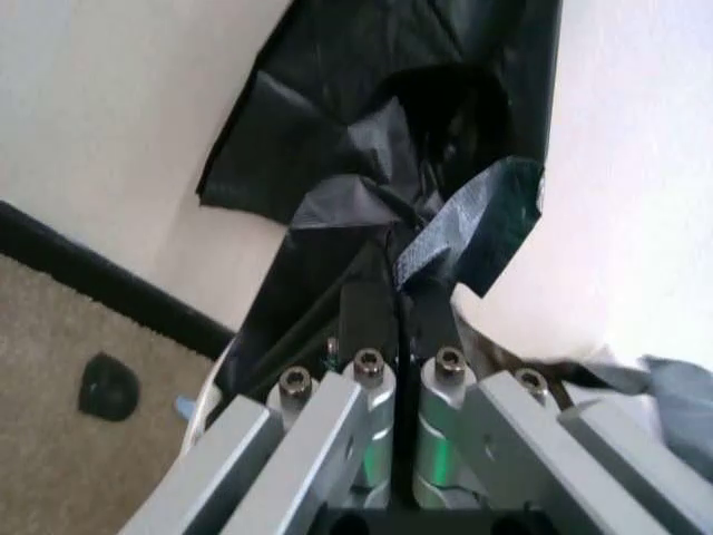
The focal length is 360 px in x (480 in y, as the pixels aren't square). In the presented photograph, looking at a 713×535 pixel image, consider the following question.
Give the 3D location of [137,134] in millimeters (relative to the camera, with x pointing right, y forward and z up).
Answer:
(-220, 361, 103)

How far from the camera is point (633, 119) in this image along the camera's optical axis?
0.468 meters

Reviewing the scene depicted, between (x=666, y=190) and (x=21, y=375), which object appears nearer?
(x=21, y=375)

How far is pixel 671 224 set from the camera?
1.905 feet

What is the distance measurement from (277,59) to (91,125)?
202 millimetres

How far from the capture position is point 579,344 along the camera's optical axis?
0.704 metres

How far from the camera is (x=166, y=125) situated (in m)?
0.363

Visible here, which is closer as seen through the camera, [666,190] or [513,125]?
[513,125]

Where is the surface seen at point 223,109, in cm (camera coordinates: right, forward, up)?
(-13.5, 36.8, 12.3)

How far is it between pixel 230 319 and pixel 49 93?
27.0 cm

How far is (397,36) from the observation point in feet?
1.103

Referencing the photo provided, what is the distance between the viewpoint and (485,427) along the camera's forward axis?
0.078 metres

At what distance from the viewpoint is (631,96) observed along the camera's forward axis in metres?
0.450

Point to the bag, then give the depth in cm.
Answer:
(462, 230), 14.5 cm

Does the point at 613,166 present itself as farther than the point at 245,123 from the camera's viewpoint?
Yes

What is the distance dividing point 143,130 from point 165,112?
2.9cm

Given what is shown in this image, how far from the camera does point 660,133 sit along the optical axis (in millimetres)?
487

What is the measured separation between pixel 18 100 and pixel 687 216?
0.880 metres
